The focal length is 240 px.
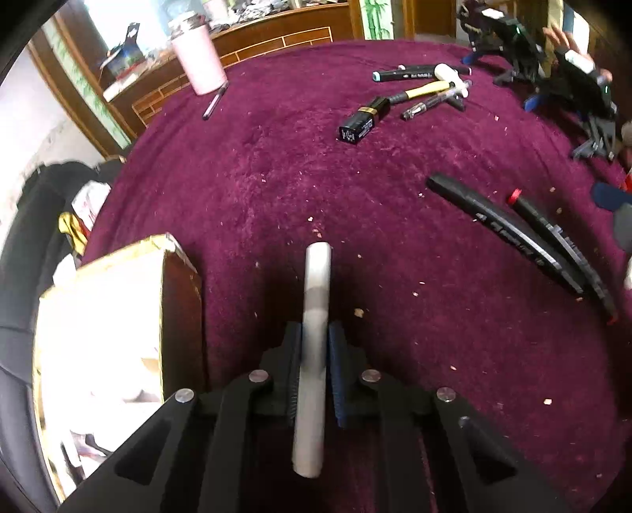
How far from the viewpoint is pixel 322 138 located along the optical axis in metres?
0.205

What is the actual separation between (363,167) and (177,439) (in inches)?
7.77

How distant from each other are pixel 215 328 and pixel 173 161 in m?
0.225

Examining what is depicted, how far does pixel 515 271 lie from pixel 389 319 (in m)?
0.096

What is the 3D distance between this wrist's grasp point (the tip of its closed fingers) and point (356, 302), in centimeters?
2.8

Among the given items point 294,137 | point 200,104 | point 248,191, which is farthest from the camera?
point 200,104

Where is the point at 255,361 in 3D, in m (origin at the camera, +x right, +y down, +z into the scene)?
(-0.034, 0.055, 0.129)

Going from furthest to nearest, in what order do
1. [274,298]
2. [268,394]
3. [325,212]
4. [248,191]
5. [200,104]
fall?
[200,104] > [248,191] > [325,212] > [274,298] > [268,394]

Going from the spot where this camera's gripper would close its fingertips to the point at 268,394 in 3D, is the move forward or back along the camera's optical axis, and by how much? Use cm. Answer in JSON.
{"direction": "back", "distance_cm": 5.7}

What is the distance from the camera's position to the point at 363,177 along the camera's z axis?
174 millimetres

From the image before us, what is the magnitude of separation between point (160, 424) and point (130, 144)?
135.9 centimetres

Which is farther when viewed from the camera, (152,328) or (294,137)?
(294,137)

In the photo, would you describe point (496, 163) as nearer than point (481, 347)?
No

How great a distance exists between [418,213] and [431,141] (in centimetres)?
9.0

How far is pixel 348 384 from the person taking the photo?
0.252 feet

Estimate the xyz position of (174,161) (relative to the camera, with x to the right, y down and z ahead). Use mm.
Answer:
(-171, -128, 240)

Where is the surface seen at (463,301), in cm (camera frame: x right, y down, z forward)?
(8.7, 2.1, 12.2)

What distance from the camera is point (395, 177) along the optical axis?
0.169 m

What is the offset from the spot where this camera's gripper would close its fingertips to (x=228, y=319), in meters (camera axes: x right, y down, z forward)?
(-0.054, -0.001, 0.012)

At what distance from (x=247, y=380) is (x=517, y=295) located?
0.524 ft

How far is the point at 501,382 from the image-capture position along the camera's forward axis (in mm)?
96

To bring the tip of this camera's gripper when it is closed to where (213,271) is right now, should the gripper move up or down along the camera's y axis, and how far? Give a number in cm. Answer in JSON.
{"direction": "up", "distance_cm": 3.1}

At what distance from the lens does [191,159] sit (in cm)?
23.2

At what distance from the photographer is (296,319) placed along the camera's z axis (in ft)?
0.446

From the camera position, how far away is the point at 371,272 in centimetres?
14.1

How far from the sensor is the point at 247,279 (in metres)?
0.152

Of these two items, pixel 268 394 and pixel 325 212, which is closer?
pixel 268 394
